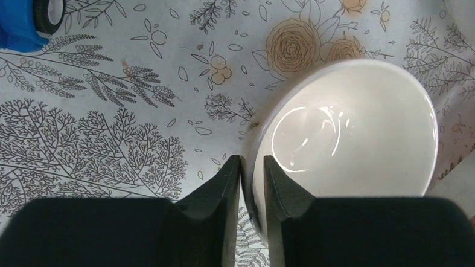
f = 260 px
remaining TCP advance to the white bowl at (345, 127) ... 3.6 cm
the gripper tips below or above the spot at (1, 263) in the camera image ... above
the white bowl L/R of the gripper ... right
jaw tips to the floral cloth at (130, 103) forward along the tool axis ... 2.7 cm
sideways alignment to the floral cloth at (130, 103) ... left: 7.3 cm
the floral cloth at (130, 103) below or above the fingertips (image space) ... above
